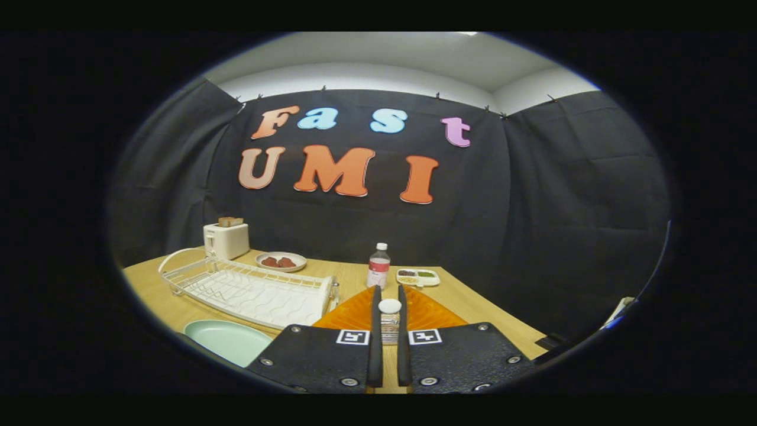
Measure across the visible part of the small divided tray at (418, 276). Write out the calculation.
Real span ≈ 16.0 cm
Edge pixels: (395, 276), (440, 279)
Span in pixels = √((440 − 395)² + (279 − 276)²) = 45 px
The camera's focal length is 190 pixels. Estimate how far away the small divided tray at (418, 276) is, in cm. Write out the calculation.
Depth = focal length × real span ÷ span in pixels = 190 × 16.0 ÷ 45 = 67.6 cm
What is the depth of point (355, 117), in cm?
77.7
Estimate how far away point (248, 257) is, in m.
0.625
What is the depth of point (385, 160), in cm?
80.0
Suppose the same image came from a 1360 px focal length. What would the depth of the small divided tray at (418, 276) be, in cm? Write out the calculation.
Depth = focal length × real span ÷ span in pixels = 1360 × 16.0 ÷ 45 = 483.6 cm
